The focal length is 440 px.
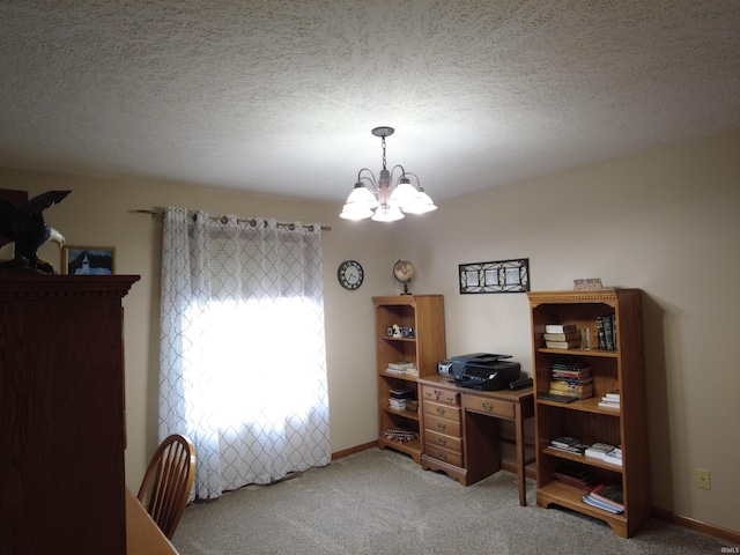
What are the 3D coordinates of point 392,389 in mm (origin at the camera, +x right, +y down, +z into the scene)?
(229, 1135, 4449)

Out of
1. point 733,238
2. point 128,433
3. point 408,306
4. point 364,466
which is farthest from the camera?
point 408,306

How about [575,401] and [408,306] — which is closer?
[575,401]

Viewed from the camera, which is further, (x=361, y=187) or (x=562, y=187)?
(x=562, y=187)

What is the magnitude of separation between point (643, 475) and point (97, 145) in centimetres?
385

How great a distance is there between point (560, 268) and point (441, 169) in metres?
1.20

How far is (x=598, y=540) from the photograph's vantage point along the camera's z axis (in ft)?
8.49

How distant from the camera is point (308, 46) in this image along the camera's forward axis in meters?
1.57

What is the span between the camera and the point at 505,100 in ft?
6.74

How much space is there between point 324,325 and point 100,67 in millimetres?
2755

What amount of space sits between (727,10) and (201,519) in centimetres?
378

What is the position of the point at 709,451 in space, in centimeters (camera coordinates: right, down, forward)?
(206, 106, 265)

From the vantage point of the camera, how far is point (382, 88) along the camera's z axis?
6.19 feet

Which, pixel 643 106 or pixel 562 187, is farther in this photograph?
pixel 562 187

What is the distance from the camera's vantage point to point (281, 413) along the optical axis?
3701 millimetres

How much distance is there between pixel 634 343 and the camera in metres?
2.79

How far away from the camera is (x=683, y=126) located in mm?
2463

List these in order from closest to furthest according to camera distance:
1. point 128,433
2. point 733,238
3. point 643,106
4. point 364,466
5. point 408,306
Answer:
point 643,106 → point 733,238 → point 128,433 → point 364,466 → point 408,306

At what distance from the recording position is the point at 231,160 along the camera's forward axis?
9.27 feet

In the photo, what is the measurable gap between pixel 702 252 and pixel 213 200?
3.47 metres

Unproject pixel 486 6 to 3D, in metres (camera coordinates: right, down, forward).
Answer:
(0.37, -0.85, 1.38)

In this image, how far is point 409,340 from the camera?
4.16 metres

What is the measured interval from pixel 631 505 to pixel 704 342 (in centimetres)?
108
